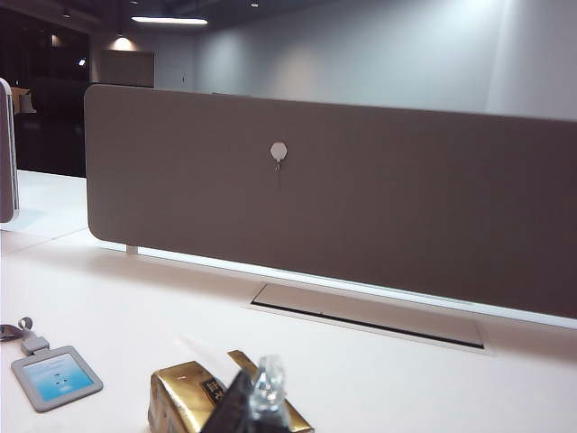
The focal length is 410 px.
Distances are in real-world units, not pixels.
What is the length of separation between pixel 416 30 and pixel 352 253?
11.586 feet

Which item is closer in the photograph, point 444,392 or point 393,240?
point 444,392

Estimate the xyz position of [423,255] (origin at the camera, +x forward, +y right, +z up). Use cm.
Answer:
(72.7, 22.9, -7.2)

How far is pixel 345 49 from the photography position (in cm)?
393.1

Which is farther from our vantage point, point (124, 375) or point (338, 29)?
point (338, 29)

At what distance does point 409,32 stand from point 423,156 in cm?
348.5

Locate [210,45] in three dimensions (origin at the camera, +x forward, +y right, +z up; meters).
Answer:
(4.455, -0.900, 1.834)

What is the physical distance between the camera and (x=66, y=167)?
86.09 inches

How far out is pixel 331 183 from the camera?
737mm

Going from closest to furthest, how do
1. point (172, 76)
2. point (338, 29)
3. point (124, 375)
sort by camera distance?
point (124, 375)
point (338, 29)
point (172, 76)

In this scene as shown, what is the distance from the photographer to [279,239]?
0.786 m

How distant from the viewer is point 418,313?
0.715m

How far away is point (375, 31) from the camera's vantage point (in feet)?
12.497

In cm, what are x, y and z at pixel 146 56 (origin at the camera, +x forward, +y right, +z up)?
(477.2, -170.4, 183.8)

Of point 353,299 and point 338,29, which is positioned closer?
point 353,299

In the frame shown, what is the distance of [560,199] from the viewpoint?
2.150ft

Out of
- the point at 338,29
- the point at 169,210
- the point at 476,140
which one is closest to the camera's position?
the point at 476,140

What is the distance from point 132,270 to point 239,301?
0.792 ft

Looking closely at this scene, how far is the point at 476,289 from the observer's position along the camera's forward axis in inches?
28.27

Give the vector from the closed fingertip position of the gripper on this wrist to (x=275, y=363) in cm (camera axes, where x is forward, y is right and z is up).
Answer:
(40.4, -1.3, -14.4)

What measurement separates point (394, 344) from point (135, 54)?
507.9cm

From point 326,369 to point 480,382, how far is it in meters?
0.199

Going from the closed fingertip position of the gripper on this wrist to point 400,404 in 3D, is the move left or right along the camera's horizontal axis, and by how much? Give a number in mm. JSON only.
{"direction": "right", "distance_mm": 132}

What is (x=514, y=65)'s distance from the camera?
3230 millimetres

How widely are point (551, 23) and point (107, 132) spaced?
3259mm

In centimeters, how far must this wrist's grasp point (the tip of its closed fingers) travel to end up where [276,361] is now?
44.2

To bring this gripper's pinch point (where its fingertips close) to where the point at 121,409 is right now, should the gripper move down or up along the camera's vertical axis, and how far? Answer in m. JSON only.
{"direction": "down", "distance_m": 0.164}
